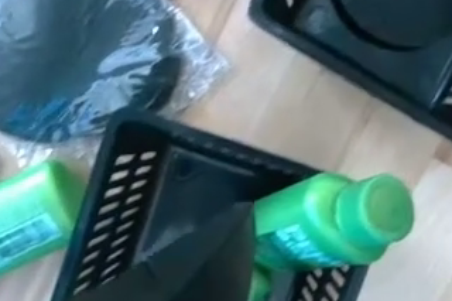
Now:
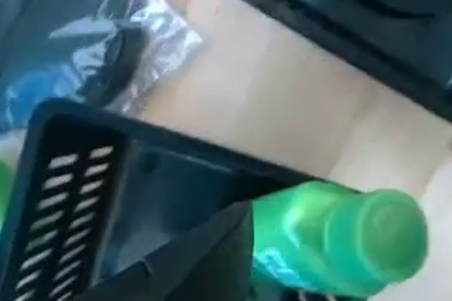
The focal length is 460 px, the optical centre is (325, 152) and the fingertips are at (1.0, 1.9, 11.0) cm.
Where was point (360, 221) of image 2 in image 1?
[364, 197]
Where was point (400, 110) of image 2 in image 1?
[392, 123]
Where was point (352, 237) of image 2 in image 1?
[359, 210]
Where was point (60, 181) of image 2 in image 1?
[119, 176]
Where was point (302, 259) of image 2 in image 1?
[319, 232]
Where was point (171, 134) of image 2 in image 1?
[213, 137]
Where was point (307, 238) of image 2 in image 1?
[322, 214]
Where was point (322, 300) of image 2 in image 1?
[329, 279]
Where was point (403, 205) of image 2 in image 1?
[396, 186]
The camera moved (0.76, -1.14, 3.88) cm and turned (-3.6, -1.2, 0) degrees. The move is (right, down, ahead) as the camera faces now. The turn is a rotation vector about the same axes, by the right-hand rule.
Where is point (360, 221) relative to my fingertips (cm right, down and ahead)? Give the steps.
Same point in image 1: (364, 197)
Lens distortion: small
Without the rotation = (364, 197) rotated by (3.6, 1.2, 0) degrees = (374, 168)
Parallax in y = 168 - 221 = -53 px
Pixels from centre = 168 - 152 = 16 px
Depth = (focal length * move down - pixels from centre * move ahead) / parallax = (460 * (-1.14) - 16 * 3.88) / (-53) = (-524.4 - 62.08) / (-53) = -586.48 / (-53) = 11.1 cm
Right of the camera = (x - centre x) * depth / focal length = (360 - 325) * 11.1 / 460 = 0.8 cm
Down from the camera = (y - centre y) * depth / focal length = (221 - 152) * 11.1 / 460 = 1.7 cm
From the fingertips = (right, down, depth) - fingertips = (0.8, 1.7, 11.1) - (1.0, 1.9, 11.0) = (-0.2, -0.2, 0.1) cm
Between the fingers? yes
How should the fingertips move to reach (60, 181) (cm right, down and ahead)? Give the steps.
Same point in image 1: (119, 176)
Lens distortion: small
Without the rotation = (119, 176) rotated by (3.6, 1.2, 0) degrees = (131, 147)
Parallax in x = 131 - 60 = 71 px
Pixels from centre = 131 - 325 = -194 px
Depth = (focal length * move right - pixels from centre * move ahead) / parallax = (460 * 0.76 - (-194) * 3.88) / 71 = (349.6 - (-752.72)) / 71 = 1102.32 / 71 = 15.5 cm
Right of the camera = (x - centre x) * depth / focal length = (60 - 325) * 15.5 / 460 = -8.9 cm
Down from the camera = (y - centre y) * depth / focal length = (181 - 152) * 15.5 / 460 = 1.0 cm
From the fingertips = (right, down, depth) - fingertips = (-8.9, 1.0, 15.5) - (1.0, 1.9, 11.0) = (-9.9, -0.9, 4.5) cm
Between the fingers? no
